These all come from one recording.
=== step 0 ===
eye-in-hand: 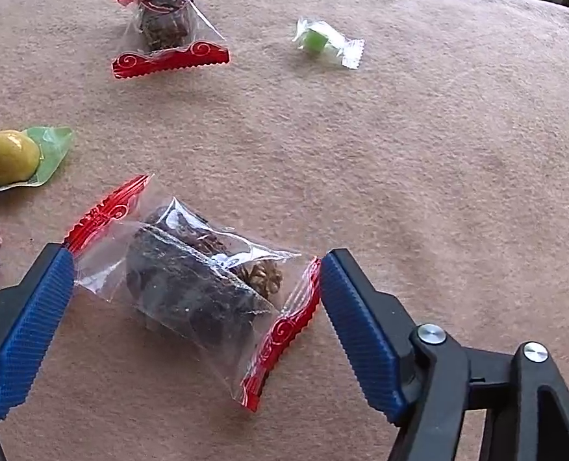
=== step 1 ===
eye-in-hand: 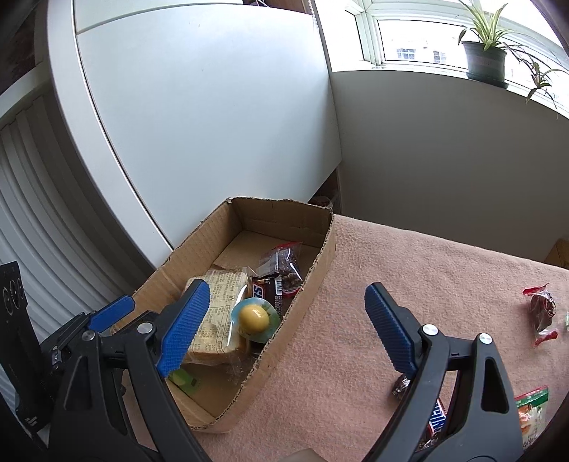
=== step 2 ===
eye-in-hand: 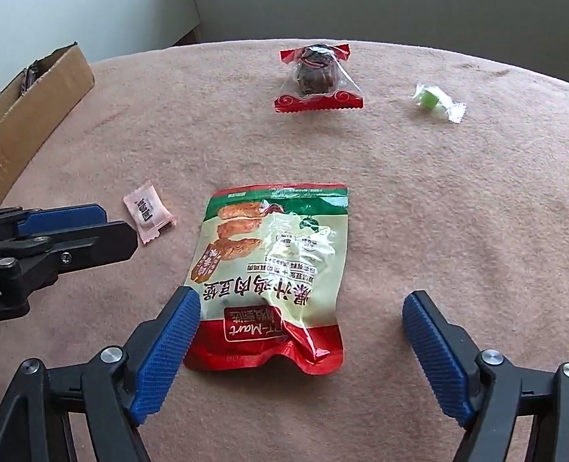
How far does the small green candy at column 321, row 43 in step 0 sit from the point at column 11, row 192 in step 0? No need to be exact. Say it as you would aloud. One hundred seventy millimetres.
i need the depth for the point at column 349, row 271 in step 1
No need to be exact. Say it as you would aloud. Two hundred fifty-five millimetres.
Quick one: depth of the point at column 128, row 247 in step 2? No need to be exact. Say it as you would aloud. One hundred thirty-five millimetres.
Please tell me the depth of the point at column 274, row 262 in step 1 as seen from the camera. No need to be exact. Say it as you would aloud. Two hundred thirty-nine millimetres.
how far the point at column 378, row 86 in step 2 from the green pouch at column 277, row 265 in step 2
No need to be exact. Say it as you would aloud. One hundred sixty millimetres.
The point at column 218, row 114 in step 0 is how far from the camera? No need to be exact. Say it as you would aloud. One hundred seventy-five millimetres.
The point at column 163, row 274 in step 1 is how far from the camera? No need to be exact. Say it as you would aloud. Two hundred forty-two millimetres.
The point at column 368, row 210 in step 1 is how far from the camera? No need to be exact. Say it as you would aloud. Eight hundred twenty millimetres.
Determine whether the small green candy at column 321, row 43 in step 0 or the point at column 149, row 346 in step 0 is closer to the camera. The point at column 149, row 346 in step 0.
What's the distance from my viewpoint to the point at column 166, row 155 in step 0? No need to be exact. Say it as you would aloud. One hundred sixty-three millimetres.
